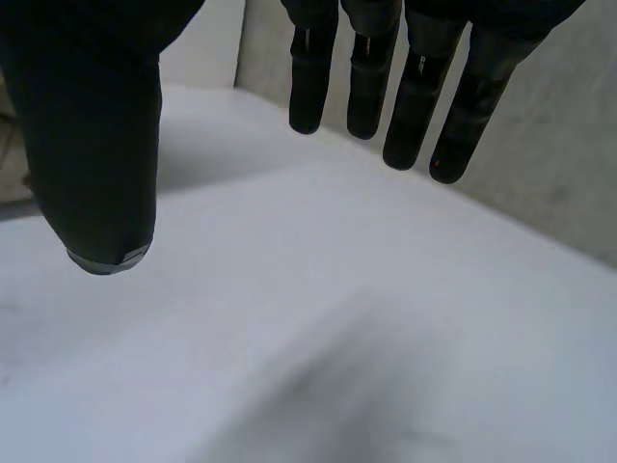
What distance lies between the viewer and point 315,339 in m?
0.35

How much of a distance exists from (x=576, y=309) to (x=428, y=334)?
10.69 inches

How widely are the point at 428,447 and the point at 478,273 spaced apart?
0.31 m

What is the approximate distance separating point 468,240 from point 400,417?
0.39 metres

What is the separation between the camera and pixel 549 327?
1.502 feet

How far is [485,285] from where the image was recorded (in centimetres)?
50.7

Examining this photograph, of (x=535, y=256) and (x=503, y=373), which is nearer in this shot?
(x=503, y=373)

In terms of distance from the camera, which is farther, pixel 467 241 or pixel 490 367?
pixel 467 241

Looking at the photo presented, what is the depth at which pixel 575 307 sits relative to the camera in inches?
20.26

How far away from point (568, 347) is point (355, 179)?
0.41 metres

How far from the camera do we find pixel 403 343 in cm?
36.7

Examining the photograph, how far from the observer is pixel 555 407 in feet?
1.14

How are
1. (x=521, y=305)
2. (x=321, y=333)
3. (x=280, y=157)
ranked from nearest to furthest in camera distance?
(x=321, y=333) → (x=521, y=305) → (x=280, y=157)

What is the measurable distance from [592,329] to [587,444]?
0.21 meters

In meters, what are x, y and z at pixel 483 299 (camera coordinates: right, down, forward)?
(0.224, 0.089, 0.474)

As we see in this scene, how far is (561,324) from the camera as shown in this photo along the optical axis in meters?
0.47

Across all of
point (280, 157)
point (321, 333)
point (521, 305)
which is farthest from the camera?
point (280, 157)

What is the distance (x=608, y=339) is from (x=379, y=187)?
0.40 meters

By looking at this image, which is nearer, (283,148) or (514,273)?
(514,273)

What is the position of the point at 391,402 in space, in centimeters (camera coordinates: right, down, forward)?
(7.1, 14.2, 30.7)

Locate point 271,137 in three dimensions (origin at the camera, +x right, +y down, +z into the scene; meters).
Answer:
(-0.071, -0.192, 0.804)

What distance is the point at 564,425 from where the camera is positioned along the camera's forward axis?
0.33 m

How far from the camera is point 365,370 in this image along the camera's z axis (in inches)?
12.93
